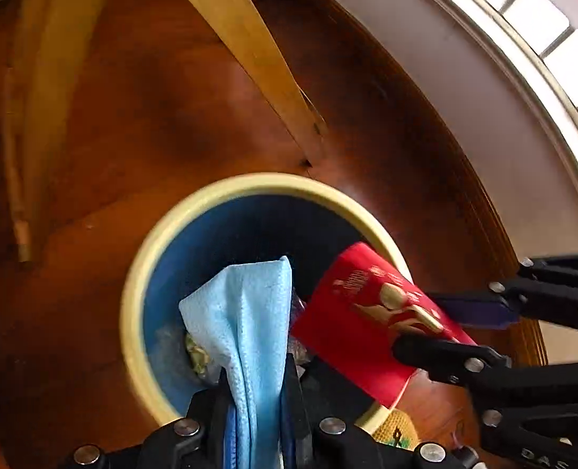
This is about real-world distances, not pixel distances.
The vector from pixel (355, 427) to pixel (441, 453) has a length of 1 inch.
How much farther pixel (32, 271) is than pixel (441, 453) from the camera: 13 inches.
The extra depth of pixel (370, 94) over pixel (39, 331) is 13 inches.
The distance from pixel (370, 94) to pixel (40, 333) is 31 inches.
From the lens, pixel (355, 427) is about 3 inches away.
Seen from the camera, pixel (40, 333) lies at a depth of 14 inches.
